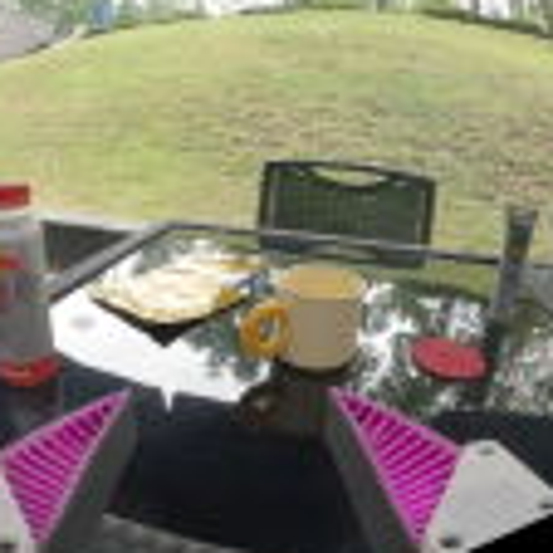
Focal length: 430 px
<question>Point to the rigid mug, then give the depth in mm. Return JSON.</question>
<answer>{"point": [315, 315], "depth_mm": 390}</answer>
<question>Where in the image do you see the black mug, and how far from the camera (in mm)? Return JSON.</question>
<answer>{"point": null, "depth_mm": null}</answer>
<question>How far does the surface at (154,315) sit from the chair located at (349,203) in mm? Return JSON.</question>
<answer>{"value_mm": 764}</answer>
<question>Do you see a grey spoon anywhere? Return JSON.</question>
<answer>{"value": false}</answer>
